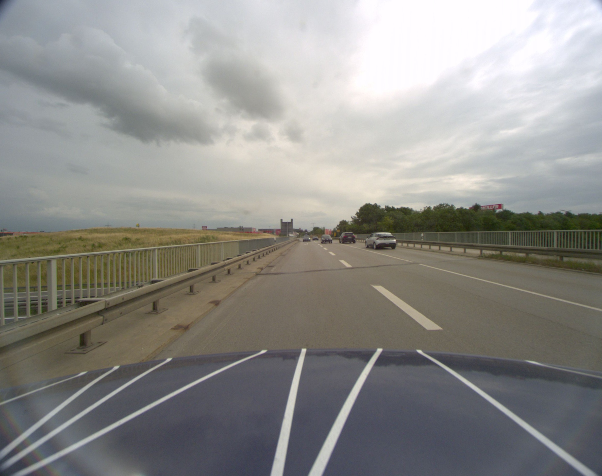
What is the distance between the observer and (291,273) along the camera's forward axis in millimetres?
9512

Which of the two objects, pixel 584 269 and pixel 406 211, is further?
pixel 406 211

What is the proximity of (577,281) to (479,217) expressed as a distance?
78.4 meters

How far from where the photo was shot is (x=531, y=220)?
70925 millimetres

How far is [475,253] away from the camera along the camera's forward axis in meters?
13.9

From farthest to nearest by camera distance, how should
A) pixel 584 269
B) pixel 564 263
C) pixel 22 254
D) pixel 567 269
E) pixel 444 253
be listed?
pixel 22 254
pixel 444 253
pixel 564 263
pixel 567 269
pixel 584 269

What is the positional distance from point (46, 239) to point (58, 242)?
5.86 m

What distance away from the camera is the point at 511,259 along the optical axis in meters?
10.0

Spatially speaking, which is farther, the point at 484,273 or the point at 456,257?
the point at 456,257

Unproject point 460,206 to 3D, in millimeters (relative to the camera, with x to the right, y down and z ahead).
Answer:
(52415, -10130, 72761)

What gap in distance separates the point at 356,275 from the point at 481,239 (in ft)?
43.2

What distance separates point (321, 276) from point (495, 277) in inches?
236

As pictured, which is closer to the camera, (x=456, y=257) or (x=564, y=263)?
(x=564, y=263)

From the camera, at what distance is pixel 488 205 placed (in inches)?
3041

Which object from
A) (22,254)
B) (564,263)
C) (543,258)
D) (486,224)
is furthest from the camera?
(486,224)

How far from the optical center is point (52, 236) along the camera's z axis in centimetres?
6710

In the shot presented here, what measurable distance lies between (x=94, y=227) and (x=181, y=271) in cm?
10215

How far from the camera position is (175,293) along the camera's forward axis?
4.40 m

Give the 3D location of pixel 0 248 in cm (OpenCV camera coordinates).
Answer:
(-7253, 265, 5541)

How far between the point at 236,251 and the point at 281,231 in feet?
182

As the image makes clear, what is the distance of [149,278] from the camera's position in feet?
17.9

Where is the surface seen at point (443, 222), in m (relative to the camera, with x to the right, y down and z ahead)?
(45.21, -4.82, 70.40)

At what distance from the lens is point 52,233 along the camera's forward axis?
6938 centimetres
